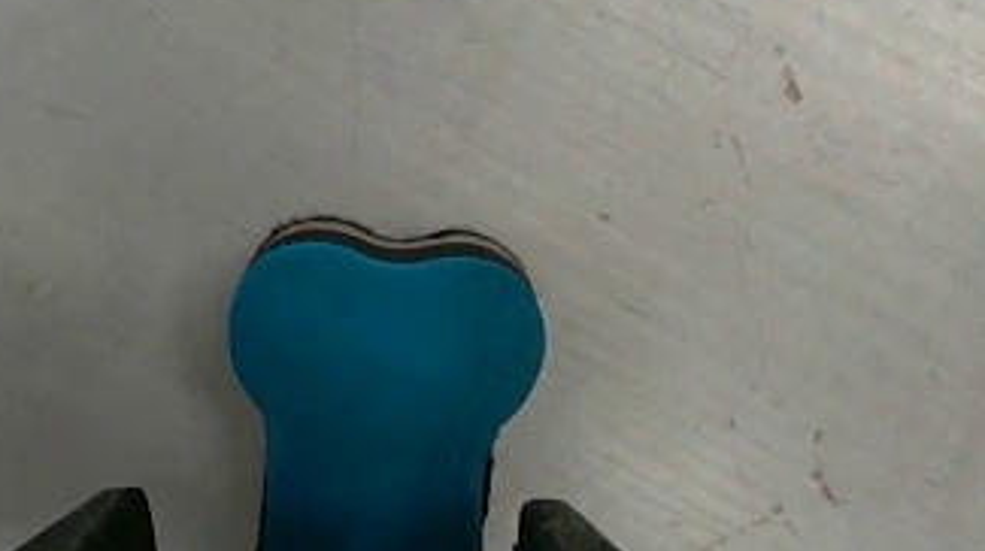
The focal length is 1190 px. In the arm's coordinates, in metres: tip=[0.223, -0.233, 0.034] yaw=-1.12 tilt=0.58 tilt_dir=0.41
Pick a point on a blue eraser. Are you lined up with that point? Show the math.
Blue eraser: at (386, 358)
Going straight down, the gripper lands at: (325, 508)
Error right in the picture ≈ 0.008 m
Error up in the picture ≈ 0.021 m
Picture right, in the arm's axes = (cos(yaw), sin(yaw)) = (cos(-1.12), sin(-1.12)) = (0.436, -0.900)
Picture up, in the arm's axes = (-sin(yaw), cos(yaw)) = (0.900, 0.436)
Move = error right * picture right + error up * picture up = 0.008 * (0.436, -0.900) + 0.021 * (0.900, 0.436) = (0.022, 0.002) m
Goal = tip + move = (0.223, -0.233) + (0.022, 0.002) = (0.245, -0.231) m
Distance to move = sqrt(0.022^2 + 0.002^2) = 0.022 m
Lined up (within 0.02 m)? 0.022 >= 0.02, so no
